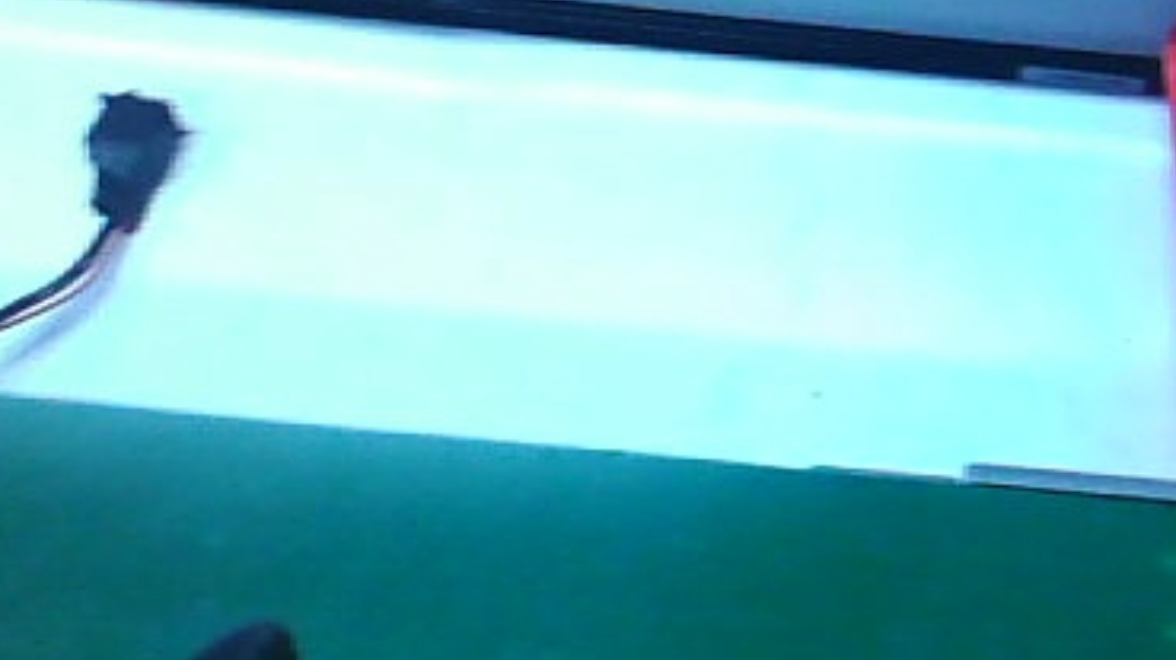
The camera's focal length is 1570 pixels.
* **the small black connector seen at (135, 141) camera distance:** 44.2 centimeters.
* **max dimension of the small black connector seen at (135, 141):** 3.5 centimeters.
